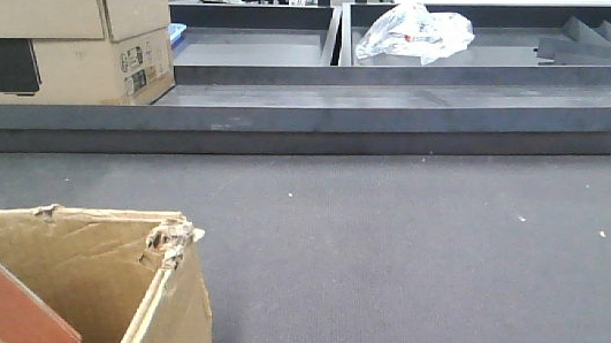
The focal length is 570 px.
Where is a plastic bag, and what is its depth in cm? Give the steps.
Position in the image: (413, 31)
Edges: (367, 30), (474, 36)
Apparent span = sqrt((474 - 367)^2 + (36 - 30)^2) = 107 px
Real span ≈ 28.7 cm
Distance from the camera = focal length * real span / apparent span = 570 * 28.7 / 107 = 152.9 cm
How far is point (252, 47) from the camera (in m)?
1.47
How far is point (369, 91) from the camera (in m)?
1.07
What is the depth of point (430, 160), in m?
0.86
